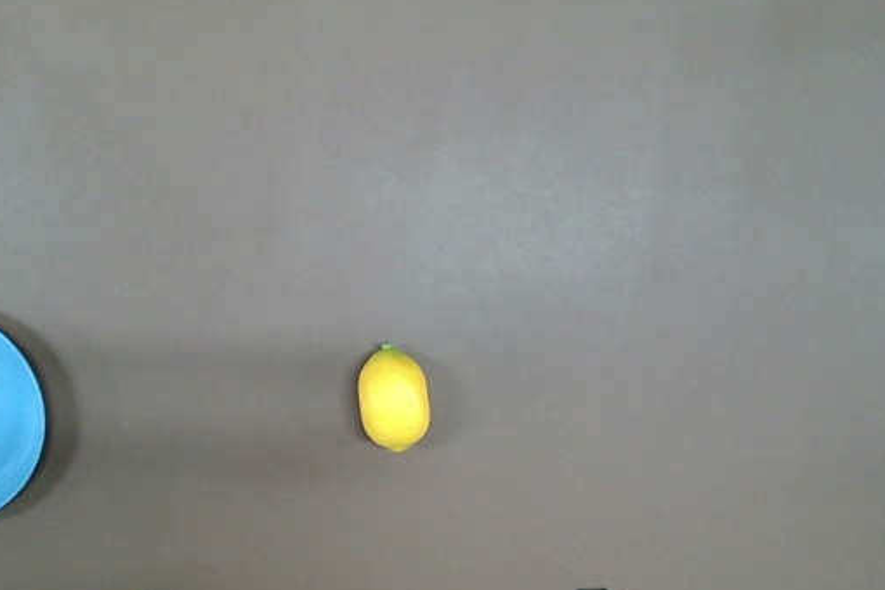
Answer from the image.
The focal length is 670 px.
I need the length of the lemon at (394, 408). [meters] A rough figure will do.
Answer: about 0.09 m
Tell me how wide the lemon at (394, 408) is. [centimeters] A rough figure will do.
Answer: about 5 cm
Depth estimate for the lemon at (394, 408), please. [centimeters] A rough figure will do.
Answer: about 55 cm
